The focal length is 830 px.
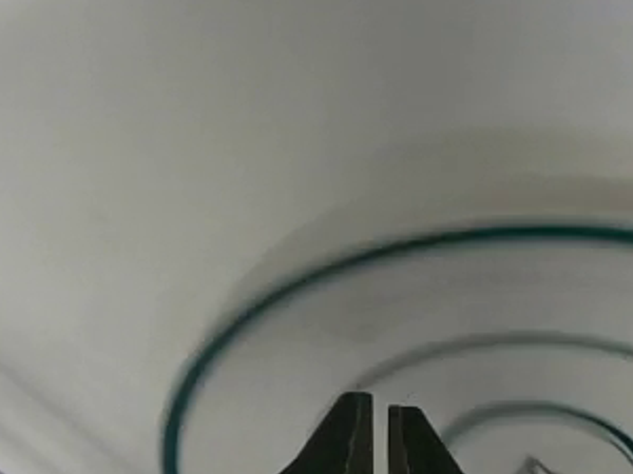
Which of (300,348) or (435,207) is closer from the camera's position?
(435,207)

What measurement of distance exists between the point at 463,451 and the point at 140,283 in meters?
0.09

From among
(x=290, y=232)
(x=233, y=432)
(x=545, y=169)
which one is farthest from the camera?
(x=233, y=432)

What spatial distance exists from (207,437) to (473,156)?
0.10 meters

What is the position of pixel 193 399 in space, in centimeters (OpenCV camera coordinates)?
(-2.9, 3.9, 19.8)

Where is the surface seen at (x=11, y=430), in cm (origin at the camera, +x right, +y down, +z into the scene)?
(-8.1, 5.2, 22.4)

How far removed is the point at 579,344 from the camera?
0.16 meters

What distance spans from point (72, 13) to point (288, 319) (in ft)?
0.23

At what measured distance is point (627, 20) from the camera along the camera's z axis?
12.4cm

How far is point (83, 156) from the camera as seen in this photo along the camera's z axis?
0.17 meters

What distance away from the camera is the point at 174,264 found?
17.5 cm

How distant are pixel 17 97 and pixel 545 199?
0.325ft

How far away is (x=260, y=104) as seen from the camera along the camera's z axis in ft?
0.49

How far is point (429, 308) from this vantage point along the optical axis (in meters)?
0.16

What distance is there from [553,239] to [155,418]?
11.1 cm

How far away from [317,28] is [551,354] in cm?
7.8

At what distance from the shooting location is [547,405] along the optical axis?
169 millimetres

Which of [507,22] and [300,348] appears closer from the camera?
[507,22]

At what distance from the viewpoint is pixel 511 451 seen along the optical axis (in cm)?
18.0

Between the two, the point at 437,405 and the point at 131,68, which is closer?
the point at 131,68

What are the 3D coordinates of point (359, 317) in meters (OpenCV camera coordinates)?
(0.009, 0.017, 0.170)

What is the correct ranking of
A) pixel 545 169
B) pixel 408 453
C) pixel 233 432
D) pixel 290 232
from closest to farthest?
1. pixel 408 453
2. pixel 545 169
3. pixel 290 232
4. pixel 233 432

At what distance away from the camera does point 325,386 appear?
7.25 inches
